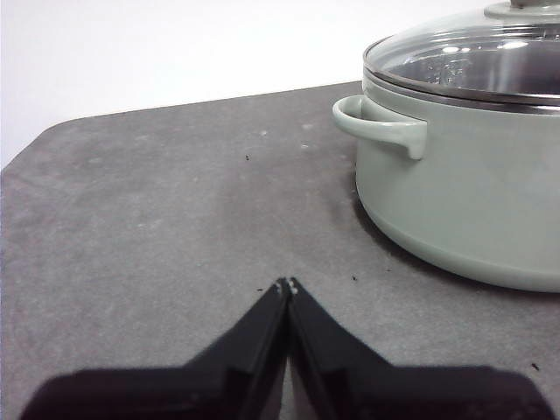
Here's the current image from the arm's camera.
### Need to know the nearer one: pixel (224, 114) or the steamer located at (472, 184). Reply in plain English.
Depth-wise, of pixel (224, 114) and the steamer located at (472, 184), the nearer is the steamer located at (472, 184).

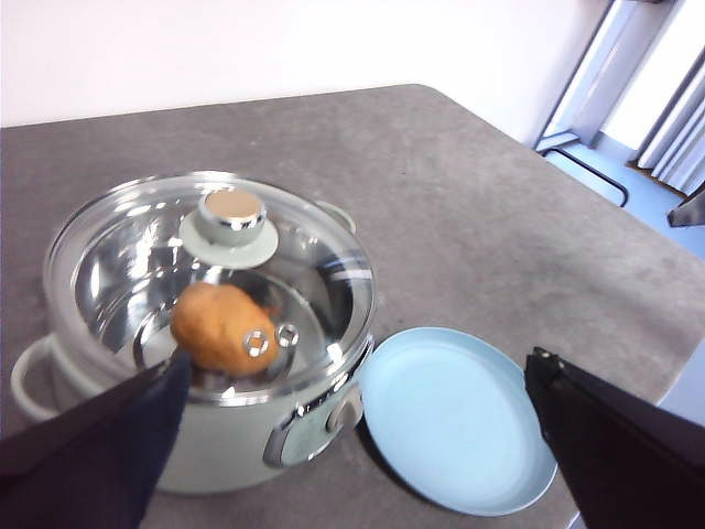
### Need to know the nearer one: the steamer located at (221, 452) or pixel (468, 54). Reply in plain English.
Depth-wise, of the steamer located at (221, 452) and pixel (468, 54), the nearer is the steamer located at (221, 452).

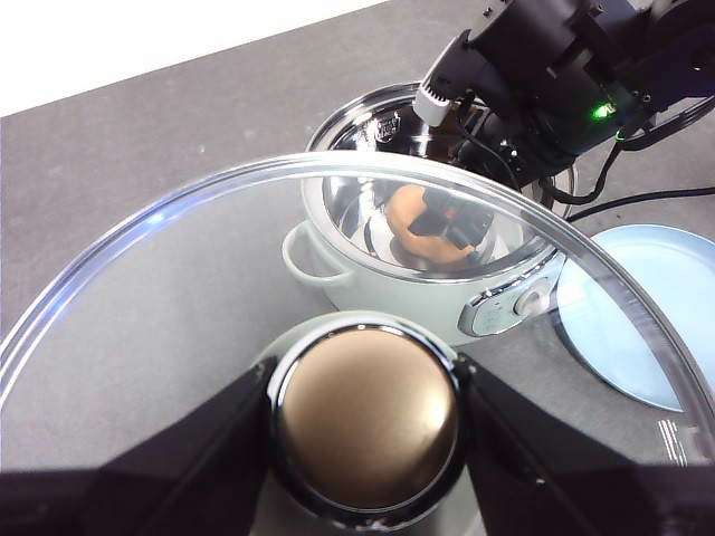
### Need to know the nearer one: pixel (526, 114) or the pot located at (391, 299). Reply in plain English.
Depth-wise, of pixel (526, 114) and the pot located at (391, 299), the nearer is pixel (526, 114).

